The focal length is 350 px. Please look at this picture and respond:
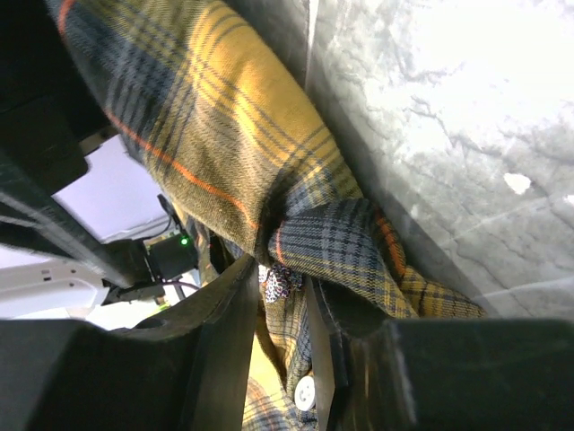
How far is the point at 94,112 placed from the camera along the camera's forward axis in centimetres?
20.4

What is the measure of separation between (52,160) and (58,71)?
0.046 m

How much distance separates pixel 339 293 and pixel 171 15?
98 mm

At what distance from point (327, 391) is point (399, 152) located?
0.188 feet

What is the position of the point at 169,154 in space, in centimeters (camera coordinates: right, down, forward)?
(-4.2, -2.0, 12.0)

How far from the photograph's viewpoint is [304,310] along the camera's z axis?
0.135m

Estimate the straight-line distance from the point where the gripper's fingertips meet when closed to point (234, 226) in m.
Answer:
0.035

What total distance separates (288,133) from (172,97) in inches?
1.64

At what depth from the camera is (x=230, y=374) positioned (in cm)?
9.1

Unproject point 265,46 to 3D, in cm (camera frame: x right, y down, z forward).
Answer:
(-0.9, -5.2, 11.0)

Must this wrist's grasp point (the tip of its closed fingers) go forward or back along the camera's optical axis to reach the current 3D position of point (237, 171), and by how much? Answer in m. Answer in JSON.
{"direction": "back", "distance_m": 0.038}

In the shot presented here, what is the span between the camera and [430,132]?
0.077 meters

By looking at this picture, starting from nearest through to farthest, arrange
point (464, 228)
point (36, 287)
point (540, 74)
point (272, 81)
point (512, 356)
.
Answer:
point (512, 356) < point (540, 74) < point (464, 228) < point (272, 81) < point (36, 287)

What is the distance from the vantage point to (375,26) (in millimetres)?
79

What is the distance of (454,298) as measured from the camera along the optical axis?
0.088 meters

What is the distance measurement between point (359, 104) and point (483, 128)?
3.7 centimetres

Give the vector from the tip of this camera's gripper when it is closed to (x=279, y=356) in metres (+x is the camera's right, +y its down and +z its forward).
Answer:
(-0.001, 0.047, 0.011)

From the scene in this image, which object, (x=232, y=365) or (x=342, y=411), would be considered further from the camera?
(x=232, y=365)

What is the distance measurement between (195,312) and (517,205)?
7.2 centimetres

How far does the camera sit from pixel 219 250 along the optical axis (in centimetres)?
29.7

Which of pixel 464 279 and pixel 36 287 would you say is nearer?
pixel 464 279

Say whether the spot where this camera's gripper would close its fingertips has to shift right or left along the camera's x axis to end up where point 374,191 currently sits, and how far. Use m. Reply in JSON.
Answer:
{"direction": "right", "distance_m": 0.029}

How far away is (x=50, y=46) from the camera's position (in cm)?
16.0

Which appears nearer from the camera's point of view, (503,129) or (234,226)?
(503,129)

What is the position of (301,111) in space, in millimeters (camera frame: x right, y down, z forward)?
(2, -30, 104)

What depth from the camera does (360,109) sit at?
0.311 ft

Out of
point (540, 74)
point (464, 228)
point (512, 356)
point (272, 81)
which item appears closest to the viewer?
point (512, 356)
